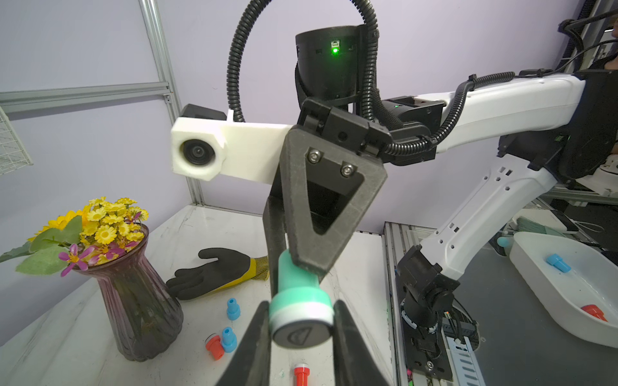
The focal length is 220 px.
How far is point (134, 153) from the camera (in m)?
0.636
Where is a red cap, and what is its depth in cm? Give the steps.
Location: (213, 342)
Edge pixels: (208, 337), (222, 355)
Apparent size = √((222 - 208)² + (355 - 337)²) = 23 px
Real size ≈ 3.9 cm
Distance = focal length × real size / apparent size = 220 × 3.9 / 23 = 37.3 cm
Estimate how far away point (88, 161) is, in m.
0.532
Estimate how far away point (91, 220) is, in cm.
29.6
